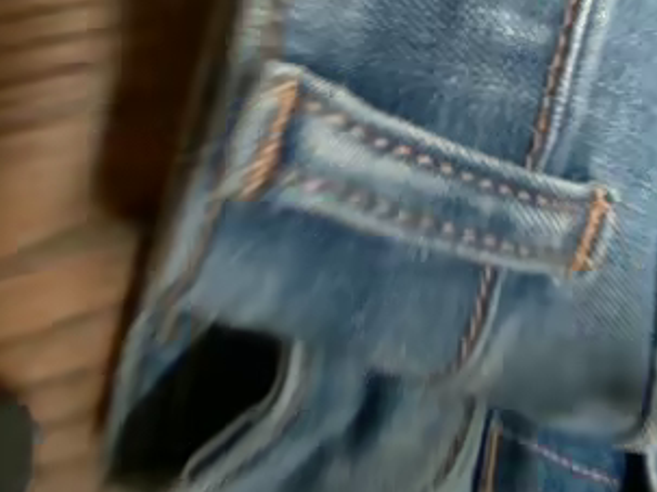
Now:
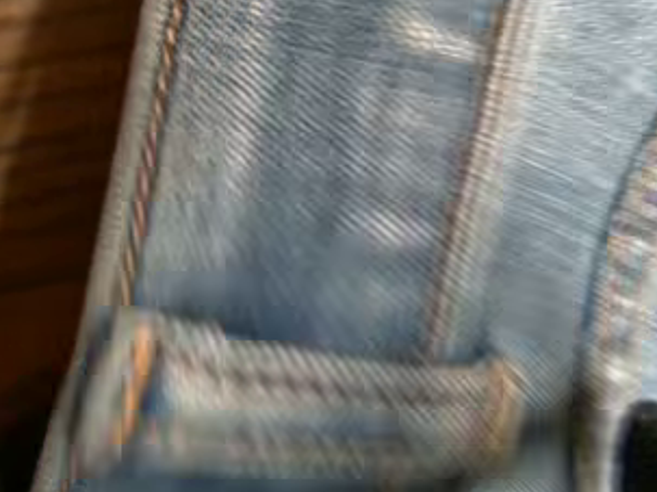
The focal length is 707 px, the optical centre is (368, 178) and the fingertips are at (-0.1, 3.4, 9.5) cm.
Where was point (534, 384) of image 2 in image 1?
[627, 215]
